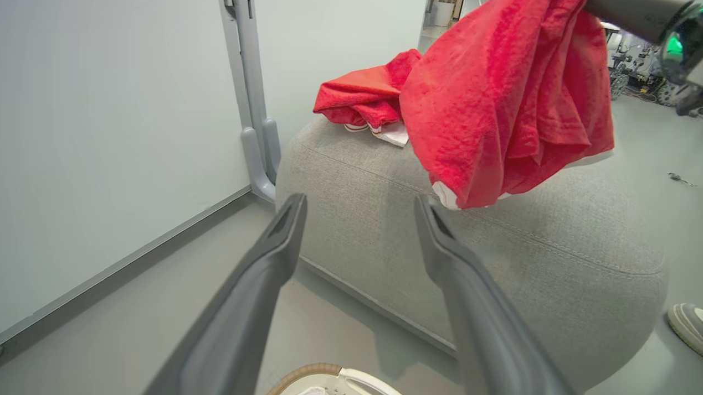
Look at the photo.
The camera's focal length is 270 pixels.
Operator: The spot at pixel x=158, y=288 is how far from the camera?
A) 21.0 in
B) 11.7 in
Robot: A
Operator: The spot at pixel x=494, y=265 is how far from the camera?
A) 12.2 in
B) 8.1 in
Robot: A
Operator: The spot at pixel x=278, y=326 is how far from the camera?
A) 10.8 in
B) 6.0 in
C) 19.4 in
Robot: C
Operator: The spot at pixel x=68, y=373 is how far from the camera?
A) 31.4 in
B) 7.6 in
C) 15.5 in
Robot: C
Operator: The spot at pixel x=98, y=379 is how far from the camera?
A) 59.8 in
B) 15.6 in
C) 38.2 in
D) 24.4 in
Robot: B
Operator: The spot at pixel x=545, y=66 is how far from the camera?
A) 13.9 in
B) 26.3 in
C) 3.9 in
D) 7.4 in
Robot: D
